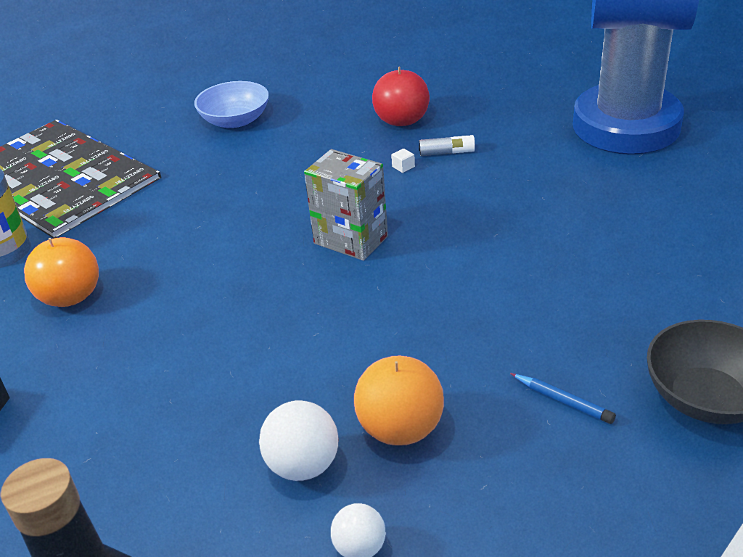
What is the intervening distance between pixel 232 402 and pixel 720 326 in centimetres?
45.9

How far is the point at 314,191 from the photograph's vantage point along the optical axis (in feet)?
3.194

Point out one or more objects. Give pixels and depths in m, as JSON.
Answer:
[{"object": "battery", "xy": [446, 145], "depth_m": 1.143}, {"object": "bowl", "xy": [700, 369], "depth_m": 0.829}]

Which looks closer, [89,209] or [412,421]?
[412,421]

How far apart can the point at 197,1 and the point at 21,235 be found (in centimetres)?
73.9

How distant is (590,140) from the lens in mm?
1141

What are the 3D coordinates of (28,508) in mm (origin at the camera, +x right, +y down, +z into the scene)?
(-149, 100, 389)

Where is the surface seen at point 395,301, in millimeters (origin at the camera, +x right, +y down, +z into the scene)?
(26, 24, 940)

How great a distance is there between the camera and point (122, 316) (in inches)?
37.41

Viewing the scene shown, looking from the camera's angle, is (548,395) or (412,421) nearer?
(412,421)

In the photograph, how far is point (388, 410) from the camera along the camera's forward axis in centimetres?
74.4

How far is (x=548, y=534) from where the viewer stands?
0.709 meters

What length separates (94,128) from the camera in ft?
4.179

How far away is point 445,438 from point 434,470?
36mm

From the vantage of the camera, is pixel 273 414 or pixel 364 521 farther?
pixel 273 414

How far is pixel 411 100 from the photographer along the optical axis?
3.850 feet

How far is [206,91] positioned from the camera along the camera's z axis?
4.167 feet

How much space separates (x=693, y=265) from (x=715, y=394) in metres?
0.191
